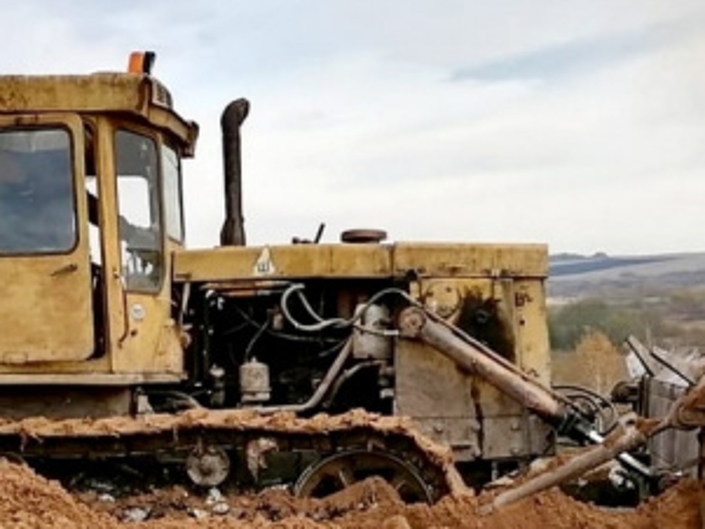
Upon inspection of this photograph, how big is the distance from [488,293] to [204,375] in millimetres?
1868

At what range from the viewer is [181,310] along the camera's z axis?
934 centimetres

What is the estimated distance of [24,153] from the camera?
8.60 m

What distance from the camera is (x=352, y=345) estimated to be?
30.2 ft

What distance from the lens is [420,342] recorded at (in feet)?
29.7

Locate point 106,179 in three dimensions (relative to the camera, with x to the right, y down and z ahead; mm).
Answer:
(-1380, -477, 8610)

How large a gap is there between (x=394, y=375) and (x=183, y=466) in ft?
4.71

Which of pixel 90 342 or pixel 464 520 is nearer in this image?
pixel 464 520

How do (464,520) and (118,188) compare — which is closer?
(464,520)

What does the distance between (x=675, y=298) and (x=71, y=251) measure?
82.0 ft

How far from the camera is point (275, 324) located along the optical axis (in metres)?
9.50

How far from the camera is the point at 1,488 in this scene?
276 inches

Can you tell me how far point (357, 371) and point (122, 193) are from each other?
177cm

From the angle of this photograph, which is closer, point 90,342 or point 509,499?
point 509,499

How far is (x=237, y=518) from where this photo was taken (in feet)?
25.8

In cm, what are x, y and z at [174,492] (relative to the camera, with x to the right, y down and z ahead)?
(-98, 127, 832)

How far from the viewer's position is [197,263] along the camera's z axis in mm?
9426

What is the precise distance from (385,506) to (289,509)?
0.68 metres

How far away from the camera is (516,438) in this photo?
892 cm

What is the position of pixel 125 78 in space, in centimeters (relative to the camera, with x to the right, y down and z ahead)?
(-127, -105, 862)

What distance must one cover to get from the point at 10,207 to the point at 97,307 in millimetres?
734
